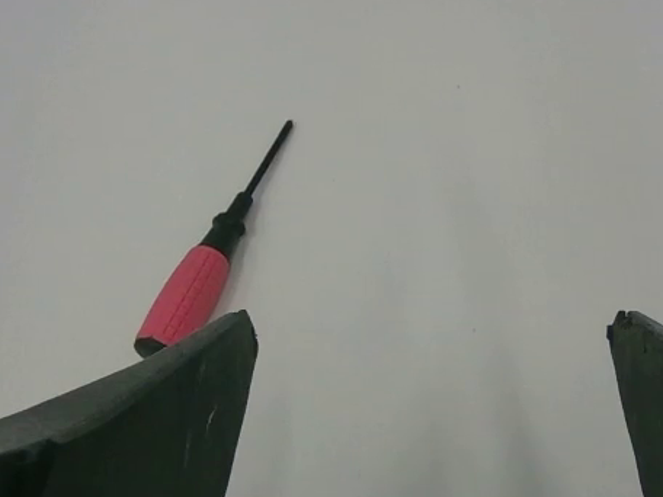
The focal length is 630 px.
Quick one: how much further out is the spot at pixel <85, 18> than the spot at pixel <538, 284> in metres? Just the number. 0.172
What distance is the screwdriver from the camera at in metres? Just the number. 0.299
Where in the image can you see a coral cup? No coral cup in this image
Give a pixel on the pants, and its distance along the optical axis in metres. Not in view
